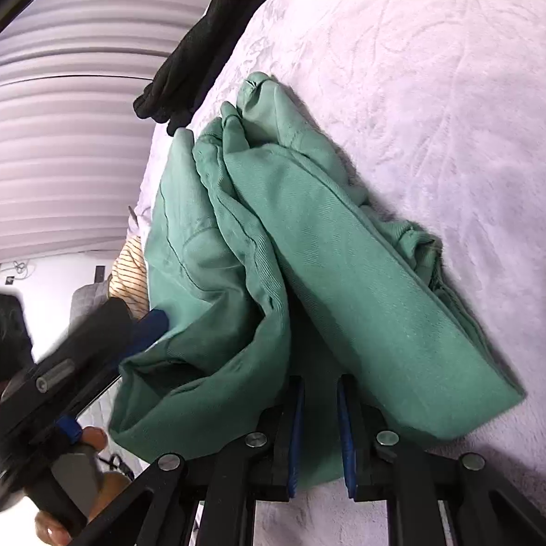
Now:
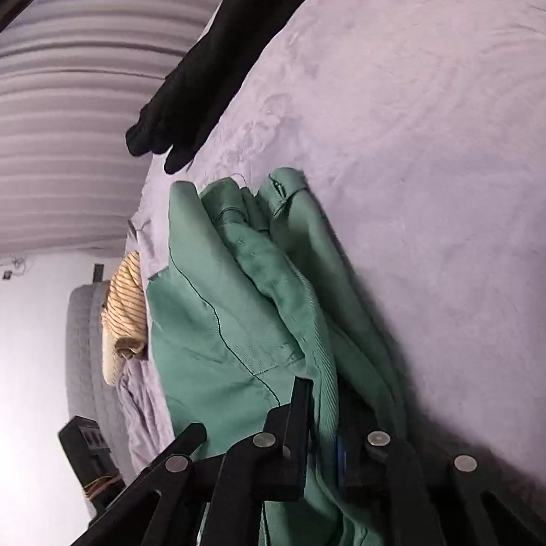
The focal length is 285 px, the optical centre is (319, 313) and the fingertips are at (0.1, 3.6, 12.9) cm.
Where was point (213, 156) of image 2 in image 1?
[210, 101]
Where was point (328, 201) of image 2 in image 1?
[291, 79]
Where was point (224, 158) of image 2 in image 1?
[219, 96]
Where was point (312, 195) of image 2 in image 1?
[279, 82]
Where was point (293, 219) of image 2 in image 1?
[262, 102]
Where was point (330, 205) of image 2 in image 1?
[292, 82]
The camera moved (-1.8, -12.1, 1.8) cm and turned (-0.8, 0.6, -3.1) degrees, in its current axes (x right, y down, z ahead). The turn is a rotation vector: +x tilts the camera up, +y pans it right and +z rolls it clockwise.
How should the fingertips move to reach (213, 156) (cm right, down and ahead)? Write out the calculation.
Match in image 1: (210, 101)
Lens distortion: too large to triangulate
Depth by eye ≈ 25.2 cm
Right of the camera ≈ -11.1 cm
Down from the camera ≈ -16.5 cm
From the fingertips = (right, down, depth) - fingertips = (-11.1, -16.5, 25.2) - (0.1, 3.6, 12.9) = (-11.2, -20.1, 12.3) cm
Between the fingers? no
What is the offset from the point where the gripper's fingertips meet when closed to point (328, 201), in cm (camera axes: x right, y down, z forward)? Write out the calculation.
Match in image 1: (291, 79)
Lens distortion: too large to triangulate
Depth by eye ≈ 12.0 cm
Right of the camera ≈ 0.4 cm
Down from the camera ≈ -5.0 cm
From the fingertips = (right, down, depth) - fingertips = (0.4, -5.0, 12.0) - (0.1, 3.6, 12.9) = (0.3, -8.6, -0.9) cm
Between the fingers? no
